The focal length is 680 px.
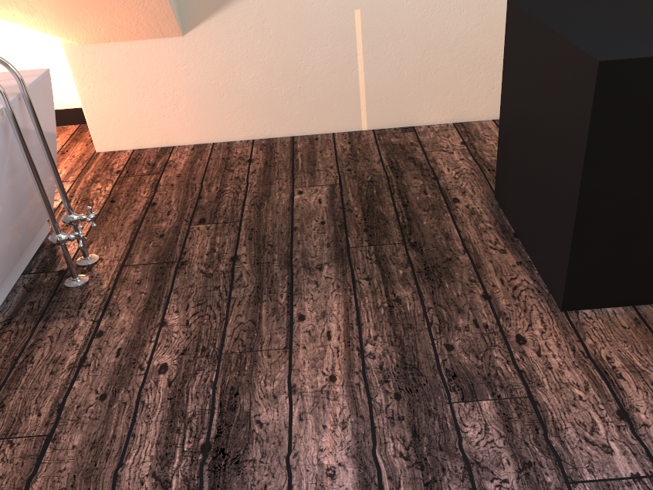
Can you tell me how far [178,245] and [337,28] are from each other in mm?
1429

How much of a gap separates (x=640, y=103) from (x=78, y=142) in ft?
10.0

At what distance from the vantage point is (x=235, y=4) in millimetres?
3330

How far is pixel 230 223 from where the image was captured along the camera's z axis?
282 cm

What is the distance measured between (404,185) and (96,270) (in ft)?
4.38

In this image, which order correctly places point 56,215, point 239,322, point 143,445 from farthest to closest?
point 56,215 → point 239,322 → point 143,445

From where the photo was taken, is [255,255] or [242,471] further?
[255,255]

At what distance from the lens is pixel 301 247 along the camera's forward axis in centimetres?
260

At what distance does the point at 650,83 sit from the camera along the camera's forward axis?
1707 millimetres

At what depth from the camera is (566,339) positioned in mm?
1988

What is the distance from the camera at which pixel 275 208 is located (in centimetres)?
291

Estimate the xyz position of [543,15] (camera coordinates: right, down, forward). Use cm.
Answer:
(67, -71, 216)

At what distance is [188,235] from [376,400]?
1.24 meters

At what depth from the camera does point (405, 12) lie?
3374 mm

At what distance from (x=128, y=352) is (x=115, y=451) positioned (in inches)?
16.4

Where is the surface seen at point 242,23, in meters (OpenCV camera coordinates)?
(-0.41, -1.07, 3.37)

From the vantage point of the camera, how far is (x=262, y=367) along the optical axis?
1.99 metres

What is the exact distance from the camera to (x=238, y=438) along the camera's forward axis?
1.75 metres

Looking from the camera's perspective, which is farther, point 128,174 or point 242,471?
point 128,174

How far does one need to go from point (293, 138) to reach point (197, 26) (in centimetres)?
72

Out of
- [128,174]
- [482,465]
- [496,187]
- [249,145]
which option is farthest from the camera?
[249,145]

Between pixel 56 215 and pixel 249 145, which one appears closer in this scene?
pixel 56 215

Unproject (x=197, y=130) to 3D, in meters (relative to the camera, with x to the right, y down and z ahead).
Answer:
(-0.68, -0.60, 3.65)
